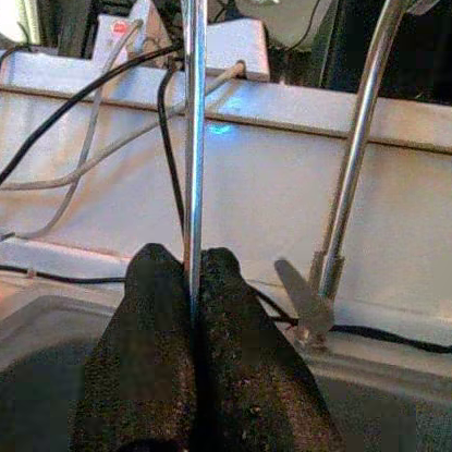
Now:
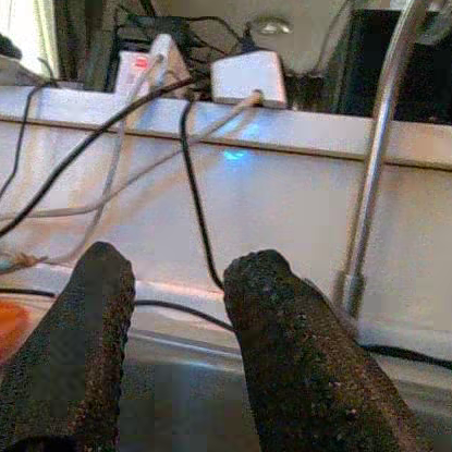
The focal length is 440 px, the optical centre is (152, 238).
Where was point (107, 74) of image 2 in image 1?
[84, 39]
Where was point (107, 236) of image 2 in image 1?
[82, 211]
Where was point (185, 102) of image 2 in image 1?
[165, 72]
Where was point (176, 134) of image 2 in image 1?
[155, 105]
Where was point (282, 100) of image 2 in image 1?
[266, 73]
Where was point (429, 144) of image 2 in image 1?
[414, 123]
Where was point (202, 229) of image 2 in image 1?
[179, 206]
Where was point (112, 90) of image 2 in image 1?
[89, 57]
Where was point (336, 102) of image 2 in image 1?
[321, 77]
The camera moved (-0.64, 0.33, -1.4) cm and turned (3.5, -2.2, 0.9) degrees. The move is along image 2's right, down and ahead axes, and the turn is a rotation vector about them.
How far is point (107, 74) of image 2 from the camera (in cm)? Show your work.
Match in image 1: (84, 39)
Lens distortion: small
Without the rotation = (84, 39) rotated by (-3.5, 2.2, -0.9) degrees = (100, 72)
Shift in x = 100 - 107 = -7 px, too small to triangulate
Estimated depth: about 53.9 cm
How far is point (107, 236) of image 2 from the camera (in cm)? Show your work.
Match in image 1: (82, 211)
Lens distortion: small
Without the rotation = (82, 211) rotated by (-3.5, 2.2, -0.9) degrees = (99, 239)
Shift in x = 99 - 107 = -8 px, too small to triangulate
Estimated depth: about 47.5 cm
